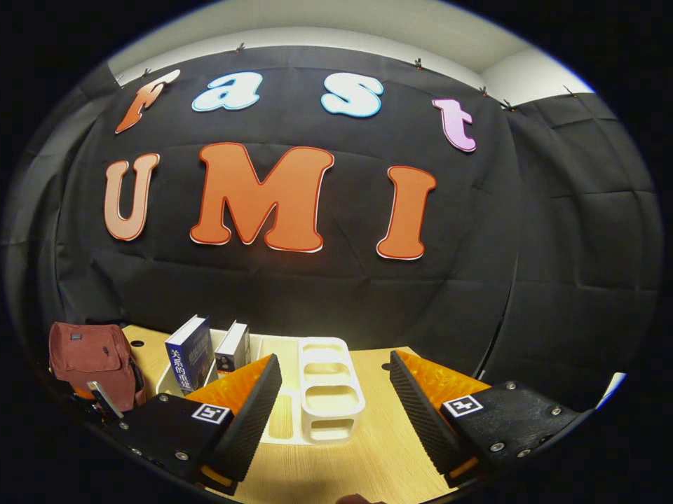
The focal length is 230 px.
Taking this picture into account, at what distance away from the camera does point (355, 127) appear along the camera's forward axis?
55.2 cm

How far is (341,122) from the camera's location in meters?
0.546

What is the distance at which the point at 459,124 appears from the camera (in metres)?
0.620

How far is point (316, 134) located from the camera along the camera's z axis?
537mm

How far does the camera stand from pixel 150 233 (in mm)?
490

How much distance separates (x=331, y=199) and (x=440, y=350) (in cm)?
74.3

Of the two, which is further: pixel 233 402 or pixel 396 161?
pixel 396 161

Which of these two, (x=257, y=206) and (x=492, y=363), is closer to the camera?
(x=257, y=206)

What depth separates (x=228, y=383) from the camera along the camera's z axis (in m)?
0.093

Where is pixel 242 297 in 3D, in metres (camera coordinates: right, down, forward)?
(-0.267, 0.148, 0.591)

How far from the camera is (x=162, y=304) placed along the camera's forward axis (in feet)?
1.804

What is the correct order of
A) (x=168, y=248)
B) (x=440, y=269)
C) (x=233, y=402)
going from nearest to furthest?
(x=233, y=402), (x=168, y=248), (x=440, y=269)

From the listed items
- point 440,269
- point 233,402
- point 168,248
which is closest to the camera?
point 233,402

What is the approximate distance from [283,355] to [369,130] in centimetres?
70.0

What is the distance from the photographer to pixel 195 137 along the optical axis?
48.3cm

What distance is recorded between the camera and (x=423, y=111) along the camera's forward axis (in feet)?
1.944

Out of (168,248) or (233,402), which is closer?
(233,402)

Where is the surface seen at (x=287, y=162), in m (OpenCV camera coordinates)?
(-0.122, -0.259, 0.525)

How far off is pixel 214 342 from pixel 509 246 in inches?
40.48

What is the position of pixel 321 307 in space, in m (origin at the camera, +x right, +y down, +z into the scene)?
(-0.043, 0.183, 0.636)

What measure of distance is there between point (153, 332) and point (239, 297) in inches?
17.38

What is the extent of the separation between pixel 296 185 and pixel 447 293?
2.014 feet

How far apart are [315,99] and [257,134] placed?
221 millimetres
